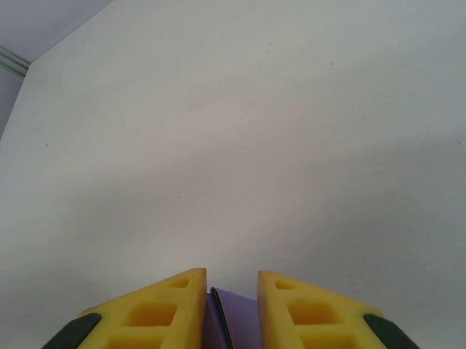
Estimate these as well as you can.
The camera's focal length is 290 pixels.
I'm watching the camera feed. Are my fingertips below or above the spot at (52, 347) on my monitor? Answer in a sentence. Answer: In the 2D image, the fingertips are above the spot at (52, 347).
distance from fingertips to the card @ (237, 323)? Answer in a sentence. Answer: It's 1.8 cm.
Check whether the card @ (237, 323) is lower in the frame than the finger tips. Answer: Yes.
